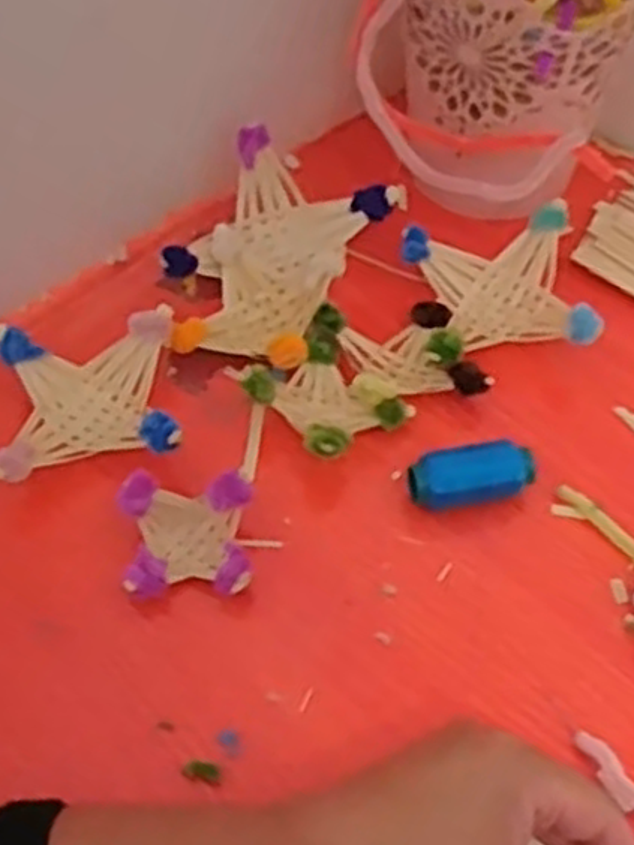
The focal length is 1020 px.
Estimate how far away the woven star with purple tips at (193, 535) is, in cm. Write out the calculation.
Edge pixels: (118, 496), (251, 496)
Actual span ≈ 5.8 cm
Span in the image = 251 - 118 = 133 px
Distance = focal length × actual span / span in the image = 1020 × 5.8 / 133 = 44.5 cm
